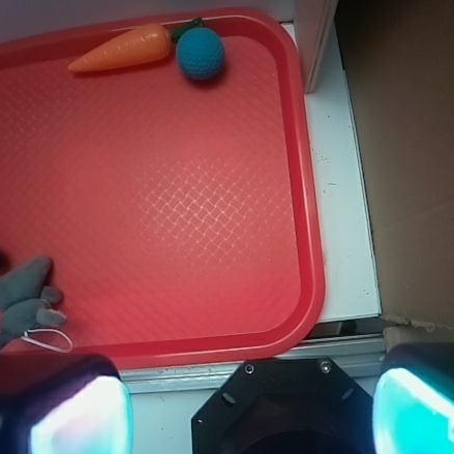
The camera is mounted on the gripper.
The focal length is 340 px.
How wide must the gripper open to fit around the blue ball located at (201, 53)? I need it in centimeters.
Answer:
~4.2 centimeters
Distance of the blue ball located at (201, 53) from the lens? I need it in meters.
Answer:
~0.274 meters
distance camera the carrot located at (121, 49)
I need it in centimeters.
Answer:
~28.8 centimeters
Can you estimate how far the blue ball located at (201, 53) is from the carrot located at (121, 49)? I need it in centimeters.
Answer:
~7.4 centimeters
